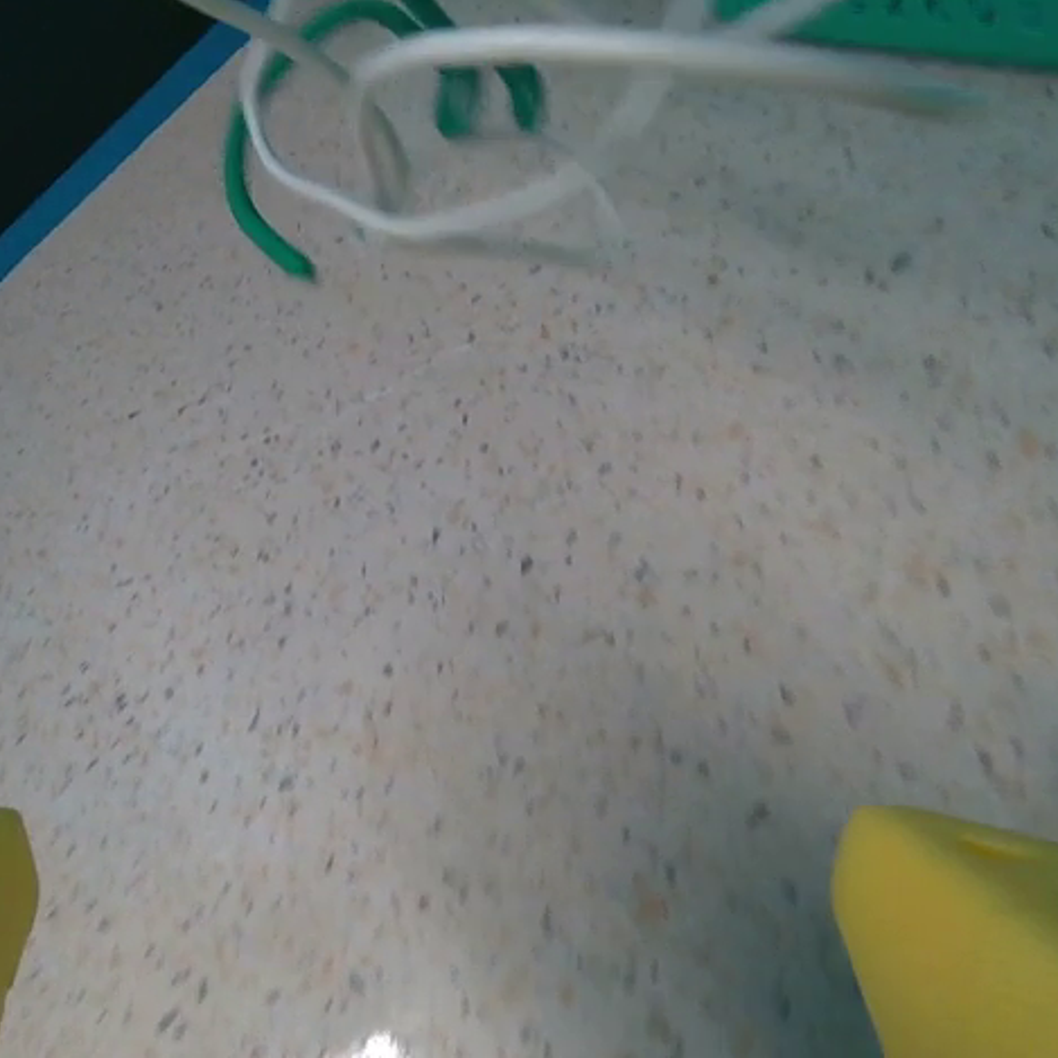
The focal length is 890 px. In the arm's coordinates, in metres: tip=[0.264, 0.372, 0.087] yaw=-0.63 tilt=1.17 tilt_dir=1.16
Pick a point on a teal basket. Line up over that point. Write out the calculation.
Teal basket: pixel (1029, 21)
Going straight down, the gripper lands at: (640, 979)
Gap right in the picture ≈ 0.120 m
Gap up in the picture ≈ 0.168 m
Picture right, in the arm's axes = (cos(yaw), sin(yaw)) = (cos(-0.63), sin(-0.63)) = (0.808, -0.589)
Picture up, in the arm's axes = (-sin(yaw), cos(yaw)) = (0.589, 0.808)
Move = gap right × picture right + gap up × picture up = 0.120 × (0.808, -0.589) + 0.168 × (0.589, 0.808) = (0.196, 0.065) m
Goal = tip + move = (0.264, 0.372) + (0.196, 0.065) = (0.460, 0.437) m
Length of the move = √(0.196² + 0.065²) = 0.206 m
Lined up before moving (within 0.02 m)? 0.206 ≥ 0.02, so no
